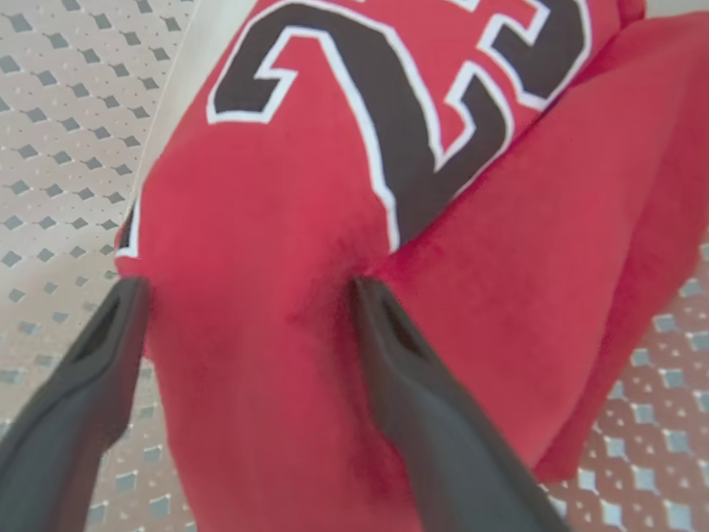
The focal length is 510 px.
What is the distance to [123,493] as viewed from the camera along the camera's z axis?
146 millimetres

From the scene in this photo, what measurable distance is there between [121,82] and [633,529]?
0.760ft

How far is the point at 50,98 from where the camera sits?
6.74 inches

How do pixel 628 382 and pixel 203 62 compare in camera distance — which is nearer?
pixel 628 382

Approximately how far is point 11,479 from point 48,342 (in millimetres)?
138

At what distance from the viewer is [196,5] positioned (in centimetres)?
22.1

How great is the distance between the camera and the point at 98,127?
0.660 feet

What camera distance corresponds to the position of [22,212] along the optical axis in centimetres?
17.7

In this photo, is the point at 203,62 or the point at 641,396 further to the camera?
the point at 203,62

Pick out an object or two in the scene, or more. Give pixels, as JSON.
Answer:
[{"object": "jersey", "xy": [325, 172]}]

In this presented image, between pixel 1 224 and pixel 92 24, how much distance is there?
8.4 cm

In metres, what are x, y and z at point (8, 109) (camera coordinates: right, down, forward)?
(-0.120, -0.055, 0.156)

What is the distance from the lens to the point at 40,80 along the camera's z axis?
164mm

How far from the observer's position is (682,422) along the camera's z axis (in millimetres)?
135

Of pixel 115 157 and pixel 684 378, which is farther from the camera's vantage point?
pixel 115 157

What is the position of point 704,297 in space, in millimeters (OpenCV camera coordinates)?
(90, 8, 145)

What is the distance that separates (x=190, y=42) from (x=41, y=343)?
0.502 ft

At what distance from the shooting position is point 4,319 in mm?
164
